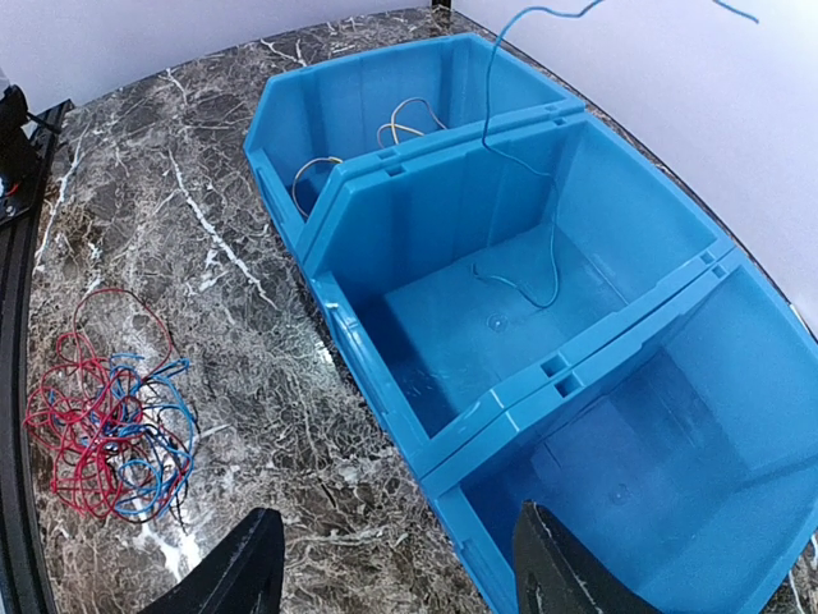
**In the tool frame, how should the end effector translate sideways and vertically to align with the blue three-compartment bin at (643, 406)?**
Shift 17.9 centimeters to the right and 9.8 centimeters down.

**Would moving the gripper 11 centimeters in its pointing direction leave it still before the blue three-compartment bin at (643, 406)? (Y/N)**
Y

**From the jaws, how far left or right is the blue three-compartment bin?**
Best guess: 17.9 centimeters to the right.

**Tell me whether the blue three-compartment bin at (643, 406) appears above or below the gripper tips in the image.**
In the image, the blue three-compartment bin at (643, 406) is above the gripper tips.

